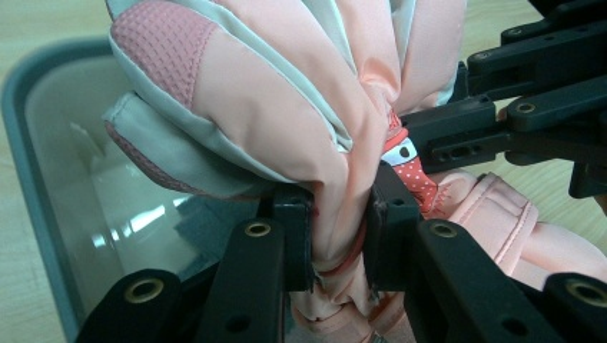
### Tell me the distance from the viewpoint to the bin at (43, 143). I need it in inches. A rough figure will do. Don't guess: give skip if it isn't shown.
6 inches.

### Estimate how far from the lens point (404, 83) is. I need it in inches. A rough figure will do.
4 inches.

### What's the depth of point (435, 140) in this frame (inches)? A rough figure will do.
4 inches.

